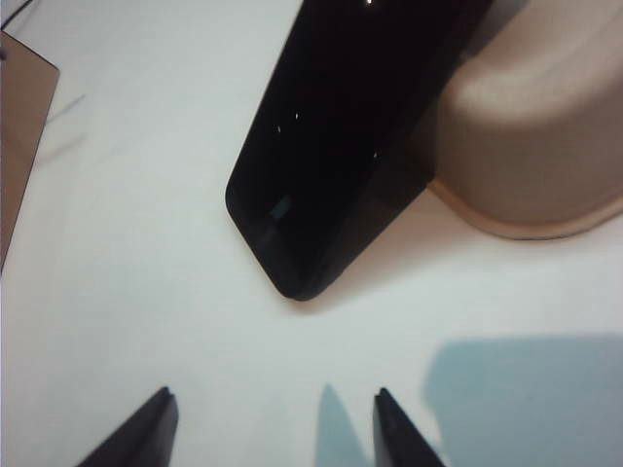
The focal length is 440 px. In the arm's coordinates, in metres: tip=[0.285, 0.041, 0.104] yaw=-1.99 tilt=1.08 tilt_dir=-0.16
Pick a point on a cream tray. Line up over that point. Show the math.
Cream tray: at (544, 146)
Spot straight below the gripper: (393, 428)
Error right in the picture ≈ 0.066 m
Error up in the picture ≈ 0.079 m
Picture right, in the arm's axes = (cos(yaw), sin(yaw)) = (cos(-1.99), sin(-1.99)) = (-0.407, -0.913)
Picture up, in the arm's axes = (-sin(yaw), cos(yaw)) = (0.913, -0.407)
Move = error right × picture right + error up × picture up = 0.066 × (-0.407, -0.913) + 0.079 × (0.913, -0.407) = (0.045, -0.092) m
New position = tip + move = (0.285, 0.041) + (0.045, -0.092) = (0.330, -0.051) m
Length of the move = √(0.045² + (-0.092)²) = 0.102 m
Lined up already (within 0.02 m)? 0.102 ≥ 0.02, so no
